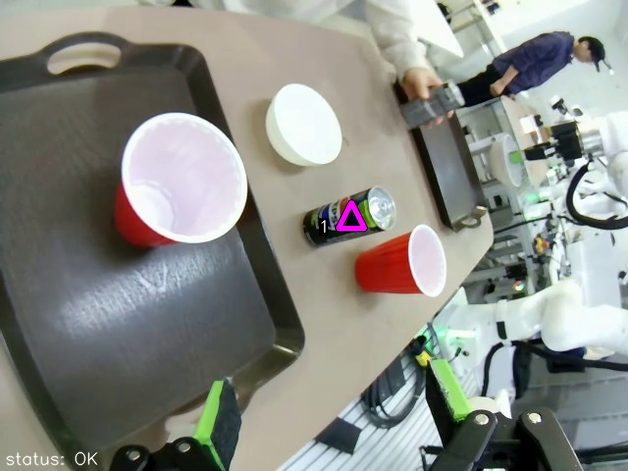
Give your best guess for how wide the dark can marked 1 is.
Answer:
approximately 4.8 cm
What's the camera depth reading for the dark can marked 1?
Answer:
approximately 40.8 cm
